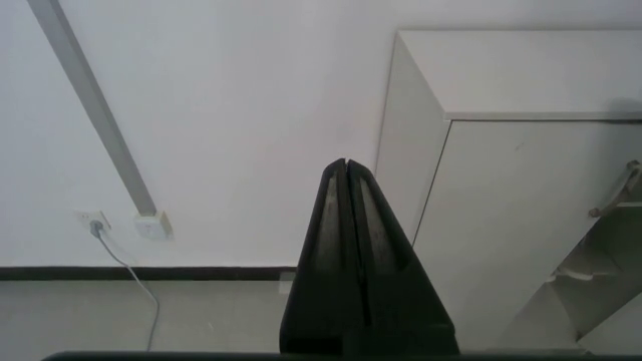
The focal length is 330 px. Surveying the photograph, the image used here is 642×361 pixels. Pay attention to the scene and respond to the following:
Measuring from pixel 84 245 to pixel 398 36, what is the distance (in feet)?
2.914

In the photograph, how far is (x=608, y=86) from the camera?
0.345m

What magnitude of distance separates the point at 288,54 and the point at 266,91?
0.075 meters

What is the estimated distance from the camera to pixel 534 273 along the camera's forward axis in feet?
1.606

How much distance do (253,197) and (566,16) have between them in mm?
634

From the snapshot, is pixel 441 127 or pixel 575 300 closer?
pixel 441 127

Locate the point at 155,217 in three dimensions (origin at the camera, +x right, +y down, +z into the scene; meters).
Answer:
(-0.373, 0.072, 0.756)

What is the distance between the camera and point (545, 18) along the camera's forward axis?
498 millimetres

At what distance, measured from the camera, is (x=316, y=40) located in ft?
1.683

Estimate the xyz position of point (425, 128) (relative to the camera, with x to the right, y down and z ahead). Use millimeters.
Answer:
(114, -61, 356)

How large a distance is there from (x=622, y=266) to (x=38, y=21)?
105.2cm

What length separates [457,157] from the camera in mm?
331

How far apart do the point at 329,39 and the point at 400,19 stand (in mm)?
110

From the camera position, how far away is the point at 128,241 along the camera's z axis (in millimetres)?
837

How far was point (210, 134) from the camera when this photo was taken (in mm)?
623

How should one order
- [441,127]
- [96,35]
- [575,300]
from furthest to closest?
[575,300] > [96,35] > [441,127]

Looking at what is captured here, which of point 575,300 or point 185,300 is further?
point 185,300

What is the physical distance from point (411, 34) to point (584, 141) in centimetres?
26.8

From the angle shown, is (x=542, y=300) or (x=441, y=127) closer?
(x=441, y=127)

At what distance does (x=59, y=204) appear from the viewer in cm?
75.1

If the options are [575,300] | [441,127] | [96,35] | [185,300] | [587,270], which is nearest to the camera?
[441,127]

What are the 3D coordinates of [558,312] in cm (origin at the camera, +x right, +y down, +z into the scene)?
(54.8, 29.1, 75.6)

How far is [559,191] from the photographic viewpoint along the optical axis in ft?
1.214
